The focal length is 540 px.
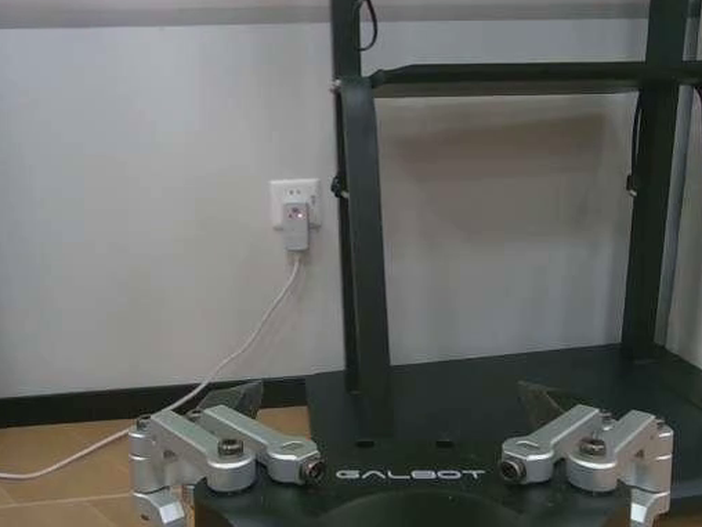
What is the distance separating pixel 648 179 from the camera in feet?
2.903

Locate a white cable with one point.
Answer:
(207, 381)

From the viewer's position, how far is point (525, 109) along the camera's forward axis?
94.6 centimetres

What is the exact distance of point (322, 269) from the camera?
983mm

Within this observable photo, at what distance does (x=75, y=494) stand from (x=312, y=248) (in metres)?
0.531

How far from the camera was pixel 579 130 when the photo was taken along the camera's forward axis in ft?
3.162

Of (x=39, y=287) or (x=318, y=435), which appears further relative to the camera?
(x=39, y=287)

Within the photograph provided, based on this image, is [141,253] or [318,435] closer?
[318,435]

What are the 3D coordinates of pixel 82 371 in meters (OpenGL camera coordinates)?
(-0.490, -0.197, -0.992)

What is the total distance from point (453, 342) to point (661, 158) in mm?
480

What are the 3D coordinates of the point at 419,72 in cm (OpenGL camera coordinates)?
(8.0, 22.2, -62.8)

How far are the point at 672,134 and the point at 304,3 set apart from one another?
0.635 metres

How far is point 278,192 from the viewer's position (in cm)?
93.9

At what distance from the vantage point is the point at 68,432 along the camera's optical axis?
0.968 meters

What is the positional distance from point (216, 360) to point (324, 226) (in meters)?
0.321

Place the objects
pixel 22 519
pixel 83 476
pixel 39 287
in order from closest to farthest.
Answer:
pixel 22 519, pixel 83 476, pixel 39 287

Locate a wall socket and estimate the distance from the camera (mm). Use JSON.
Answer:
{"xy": [296, 204], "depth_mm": 924}

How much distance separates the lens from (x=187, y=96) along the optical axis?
893mm

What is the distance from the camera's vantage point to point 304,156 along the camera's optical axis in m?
0.934
